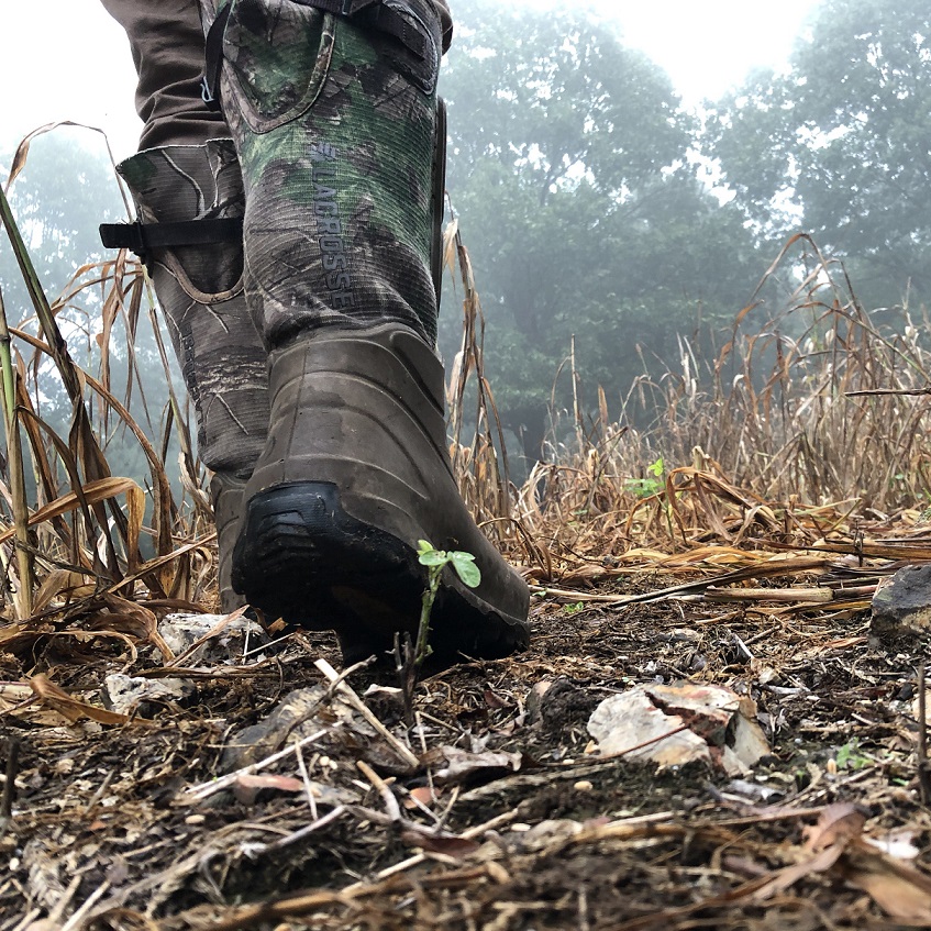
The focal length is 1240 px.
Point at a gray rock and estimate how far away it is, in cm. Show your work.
Location: (218, 643)
Edges: (159, 633), (266, 641)
Apparent size = √((266 - 159)² + (641 - 633)²) = 107 px
Physical size ≈ 8.3 cm
Depth = focal length × physical size / apparent size = 1240 × 8.3 / 107 = 96.2 cm
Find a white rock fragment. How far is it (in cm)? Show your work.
Location: (680, 727)
Edges: (590, 719), (763, 735)
Apparent size = √((763 - 590)² + (735 - 719)²) = 174 px
Physical size ≈ 9.6 cm
Depth = focal length × physical size / apparent size = 1240 × 9.6 / 174 = 68.4 cm
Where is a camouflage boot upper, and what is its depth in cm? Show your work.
Location: (208, 318)
Edges: (178, 146), (241, 601)
Apparent size = √((241 - 178)² + (601 - 146)²) = 459 px
Physical size ≈ 41.9 cm
Depth = focal length × physical size / apparent size = 1240 × 41.9 / 459 = 113.2 cm
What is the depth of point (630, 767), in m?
0.667
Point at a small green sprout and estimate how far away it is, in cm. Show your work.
Location: (433, 587)
Edges: (414, 674), (452, 550)
Apparent size = √((452 - 414)² + (674 - 550)²) = 130 px
Physical size ≈ 8.4 cm
Depth = focal length × physical size / apparent size = 1240 × 8.4 / 130 = 80.1 cm
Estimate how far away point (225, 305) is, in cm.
113.3
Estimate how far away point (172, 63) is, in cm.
123.8
